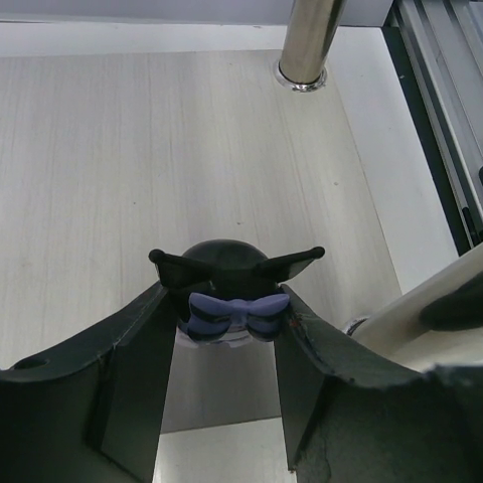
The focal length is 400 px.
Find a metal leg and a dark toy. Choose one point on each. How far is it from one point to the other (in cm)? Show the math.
Metal leg: at (308, 40), depth ≈ 19.9 cm
Dark toy: at (231, 302), depth ≈ 11.6 cm
Offset across the image ≈ 12.6 cm
Depth offset = 19.9 − 11.6 = 8.3 cm
Straight-line distance = √(offset across the image² + depth offset²) = √(12.6² + 8.3²) = 15.1 cm
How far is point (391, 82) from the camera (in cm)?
32.3
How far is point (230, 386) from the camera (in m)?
0.153
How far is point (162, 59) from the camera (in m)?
0.223
